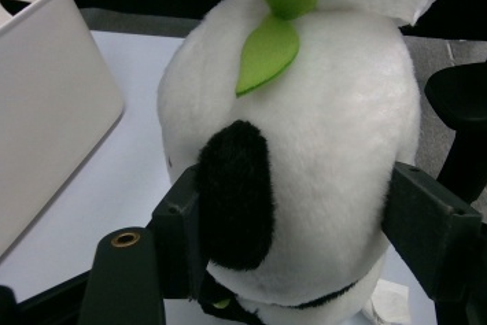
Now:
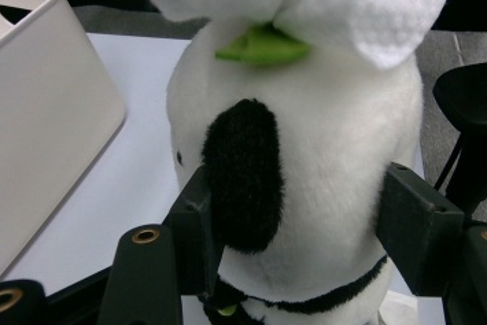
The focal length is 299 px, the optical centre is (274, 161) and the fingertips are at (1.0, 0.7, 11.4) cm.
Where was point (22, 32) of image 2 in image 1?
[22, 22]
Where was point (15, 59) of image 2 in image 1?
[15, 48]
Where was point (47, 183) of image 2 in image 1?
[43, 173]
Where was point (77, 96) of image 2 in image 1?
[77, 87]
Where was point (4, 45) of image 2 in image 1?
[4, 34]
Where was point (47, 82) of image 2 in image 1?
[46, 72]
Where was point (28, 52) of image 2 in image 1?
[28, 42]
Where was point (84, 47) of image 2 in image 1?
[85, 39]
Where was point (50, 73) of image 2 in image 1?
[49, 63]
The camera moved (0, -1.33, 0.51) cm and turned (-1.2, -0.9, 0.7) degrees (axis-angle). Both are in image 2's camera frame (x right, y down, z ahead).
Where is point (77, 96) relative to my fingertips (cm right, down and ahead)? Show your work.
Same point in image 1: (77, 87)
Lens distortion: small, but the shift is too small to rely on once the turn is undone
Estimated depth ≈ 27.5 cm
Right of the camera ≈ -18.3 cm
Down from the camera ≈ -6.1 cm
Offset = (right, down, depth) - fingertips = (-18.3, -6.1, 27.5) - (1.0, 0.7, 11.4) = (-19.3, -6.8, 16.1) cm
Would closing now pinch that exact spot? no
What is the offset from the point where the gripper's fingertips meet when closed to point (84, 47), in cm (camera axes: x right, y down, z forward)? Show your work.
Same point in image 1: (85, 39)
Lens distortion: small
With the camera's turn undone = (85, 39) rotated by (1.2, 0.9, -0.7) degrees = (88, 35)
Parallax in y = 35 - 47 = -12 px
Pixels from centre = 35 - 161 = -126 px
Depth = (focal length * move down - pixels from centre * move ahead) / parallax = (299 * (-1.33) - (-126) * 0.51) / (-12) = (-397.67 - (-64.26)) / (-12) = -333.41 / (-12) = 27.8 cm
Right of the camera ≈ -17.9 cm
Down from the camera ≈ -10.8 cm
Offset = (right, down, depth) - fingertips = (-17.9, -10.8, 27.8) - (1.0, 0.7, 11.4) = (-18.9, -11.5, 16.4) cm
Would closing now pinch that exact spot? no
